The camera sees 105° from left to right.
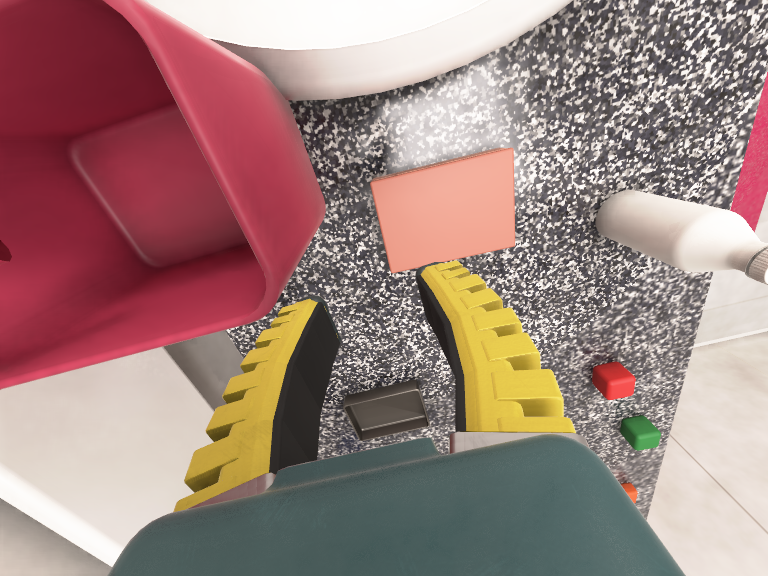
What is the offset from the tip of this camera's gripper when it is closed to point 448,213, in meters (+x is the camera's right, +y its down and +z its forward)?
(0.089, -0.109, 0.251)

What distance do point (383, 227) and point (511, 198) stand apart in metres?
0.171

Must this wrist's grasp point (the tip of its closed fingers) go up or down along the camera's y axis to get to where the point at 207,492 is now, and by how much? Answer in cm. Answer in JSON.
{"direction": "down", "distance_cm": 3.3}

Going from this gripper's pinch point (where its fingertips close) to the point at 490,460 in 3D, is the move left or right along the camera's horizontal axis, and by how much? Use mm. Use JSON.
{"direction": "right", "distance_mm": 19}

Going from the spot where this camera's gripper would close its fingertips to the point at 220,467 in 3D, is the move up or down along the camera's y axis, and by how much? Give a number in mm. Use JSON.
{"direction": "down", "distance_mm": 31}

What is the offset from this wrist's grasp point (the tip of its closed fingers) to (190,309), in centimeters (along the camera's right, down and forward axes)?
(-13.2, 0.4, 6.7)

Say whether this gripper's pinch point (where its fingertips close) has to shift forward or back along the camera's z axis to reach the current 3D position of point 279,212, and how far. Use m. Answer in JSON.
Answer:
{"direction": "forward", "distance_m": 0.049}

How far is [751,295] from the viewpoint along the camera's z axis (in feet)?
4.946

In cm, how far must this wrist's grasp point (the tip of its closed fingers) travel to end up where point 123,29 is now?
18.4

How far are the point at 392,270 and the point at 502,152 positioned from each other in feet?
0.665

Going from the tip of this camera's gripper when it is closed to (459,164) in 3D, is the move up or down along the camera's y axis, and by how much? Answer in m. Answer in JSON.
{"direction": "up", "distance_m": 0.163}

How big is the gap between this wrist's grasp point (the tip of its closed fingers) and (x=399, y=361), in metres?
0.430

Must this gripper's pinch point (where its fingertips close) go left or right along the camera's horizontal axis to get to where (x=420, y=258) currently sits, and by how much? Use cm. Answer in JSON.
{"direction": "right", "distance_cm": 5.5}

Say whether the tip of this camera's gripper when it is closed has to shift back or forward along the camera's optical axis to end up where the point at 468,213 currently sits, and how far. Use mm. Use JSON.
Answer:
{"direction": "forward", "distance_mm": 252}

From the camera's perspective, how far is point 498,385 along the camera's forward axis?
0.066 m

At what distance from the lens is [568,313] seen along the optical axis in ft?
1.688

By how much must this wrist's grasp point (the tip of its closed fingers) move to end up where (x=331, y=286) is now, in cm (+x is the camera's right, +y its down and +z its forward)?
(-8.0, -1.3, 33.3)

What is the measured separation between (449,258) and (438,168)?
12.2cm

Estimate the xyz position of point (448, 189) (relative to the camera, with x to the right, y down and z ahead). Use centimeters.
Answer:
(8.2, -12.5, 37.6)

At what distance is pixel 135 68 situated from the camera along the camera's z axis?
0.188 metres
